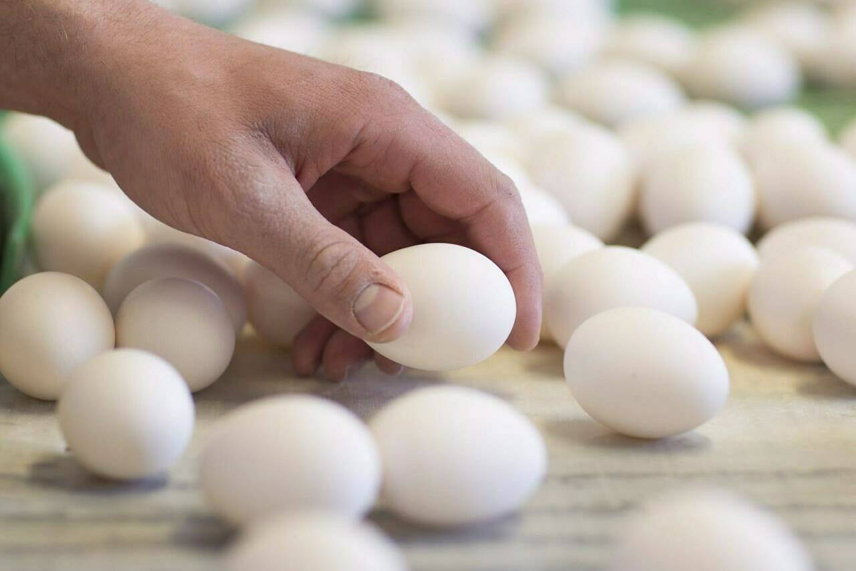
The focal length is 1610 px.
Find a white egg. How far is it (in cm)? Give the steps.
Position in the image: (290, 460)
Edges: (201, 464), (378, 457)
Apparent size = √((378 − 201)² + (464 − 457)²) = 177 px
Physical size ≈ 5.6 cm
Distance from the camera = focal length × physical size / apparent size = 1610 × 5.6 / 177 = 50.9 cm
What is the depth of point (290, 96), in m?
0.627
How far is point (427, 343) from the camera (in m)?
0.601
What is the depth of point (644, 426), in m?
0.592
